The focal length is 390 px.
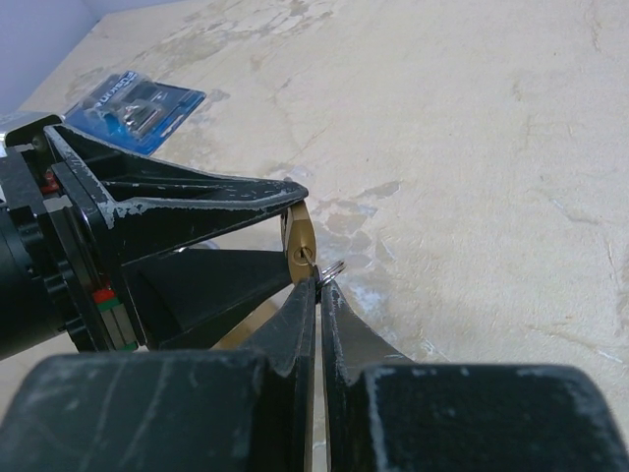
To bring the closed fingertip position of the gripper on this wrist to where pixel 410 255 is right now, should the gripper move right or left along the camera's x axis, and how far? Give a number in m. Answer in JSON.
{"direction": "right", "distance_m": 0.061}

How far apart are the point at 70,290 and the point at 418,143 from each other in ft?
0.87

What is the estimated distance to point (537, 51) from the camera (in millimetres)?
333

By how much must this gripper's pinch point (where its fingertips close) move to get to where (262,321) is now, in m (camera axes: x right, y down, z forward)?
(-0.037, 0.033, 0.098)

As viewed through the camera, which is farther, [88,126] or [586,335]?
[88,126]

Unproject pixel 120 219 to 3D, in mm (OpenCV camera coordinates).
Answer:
(-62, -7, 118)

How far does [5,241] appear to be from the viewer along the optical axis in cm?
12.4

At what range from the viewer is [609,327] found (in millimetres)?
205

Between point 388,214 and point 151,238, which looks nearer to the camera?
point 151,238

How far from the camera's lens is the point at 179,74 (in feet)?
1.58

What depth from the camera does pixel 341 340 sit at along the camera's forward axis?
8.7 centimetres

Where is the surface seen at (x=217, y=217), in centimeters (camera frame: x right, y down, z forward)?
(-3.8, -0.9, 14.1)

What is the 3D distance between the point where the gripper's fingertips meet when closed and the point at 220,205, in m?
0.05

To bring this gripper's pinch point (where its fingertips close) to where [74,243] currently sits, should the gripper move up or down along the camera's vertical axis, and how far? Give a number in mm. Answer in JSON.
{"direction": "up", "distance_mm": 17}

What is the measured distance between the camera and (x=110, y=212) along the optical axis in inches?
4.57

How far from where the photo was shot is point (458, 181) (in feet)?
0.93

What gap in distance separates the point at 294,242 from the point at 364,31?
1.135 ft

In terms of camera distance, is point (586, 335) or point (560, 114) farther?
point (560, 114)

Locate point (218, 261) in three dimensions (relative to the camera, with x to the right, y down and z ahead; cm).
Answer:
(-5.0, 0.9, 18.8)

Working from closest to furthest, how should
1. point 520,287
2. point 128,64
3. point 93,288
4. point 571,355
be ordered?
point 93,288, point 571,355, point 520,287, point 128,64

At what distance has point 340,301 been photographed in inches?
4.70

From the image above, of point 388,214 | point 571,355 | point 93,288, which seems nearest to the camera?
point 93,288

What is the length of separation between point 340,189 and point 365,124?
0.241 feet

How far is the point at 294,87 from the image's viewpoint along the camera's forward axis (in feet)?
1.31

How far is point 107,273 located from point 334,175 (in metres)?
0.22

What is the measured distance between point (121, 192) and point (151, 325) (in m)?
0.06

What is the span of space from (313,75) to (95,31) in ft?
1.54
